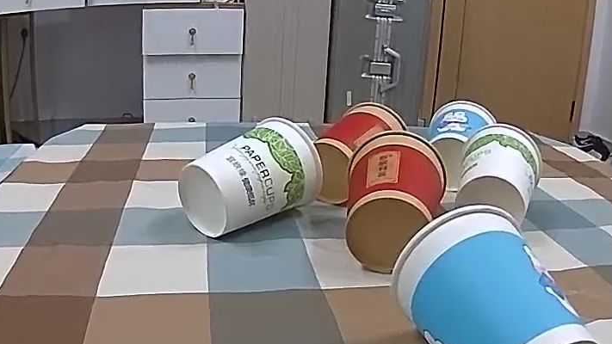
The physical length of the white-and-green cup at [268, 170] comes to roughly 10.1 centimetres.
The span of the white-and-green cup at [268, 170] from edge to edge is 5.8 centimetres.
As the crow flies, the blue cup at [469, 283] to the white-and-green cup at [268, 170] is 18.4 centimetres.
